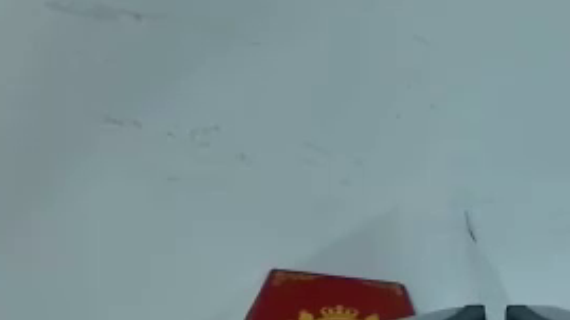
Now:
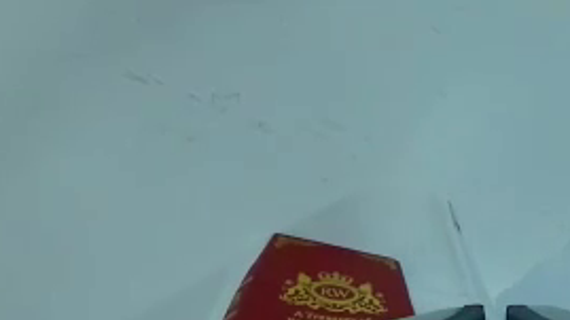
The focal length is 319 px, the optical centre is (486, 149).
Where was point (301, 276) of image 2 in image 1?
[303, 314]
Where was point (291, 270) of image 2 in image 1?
[292, 308]
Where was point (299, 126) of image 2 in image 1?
[288, 156]
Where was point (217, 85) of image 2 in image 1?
[197, 122]
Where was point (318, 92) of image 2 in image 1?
[304, 118]
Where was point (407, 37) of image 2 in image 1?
[392, 51]
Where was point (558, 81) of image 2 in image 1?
[554, 81]
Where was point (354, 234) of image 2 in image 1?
[357, 262]
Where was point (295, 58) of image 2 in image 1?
[276, 85]
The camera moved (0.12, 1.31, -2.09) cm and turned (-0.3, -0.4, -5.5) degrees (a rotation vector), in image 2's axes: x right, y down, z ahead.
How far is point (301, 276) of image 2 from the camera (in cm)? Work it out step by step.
In image 1: (303, 314)
Lens distortion: too large to triangulate
Depth ≈ 30.1 cm
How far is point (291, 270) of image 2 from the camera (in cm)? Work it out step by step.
In image 1: (292, 308)
Lens distortion: too large to triangulate
Depth ≈ 30.4 cm
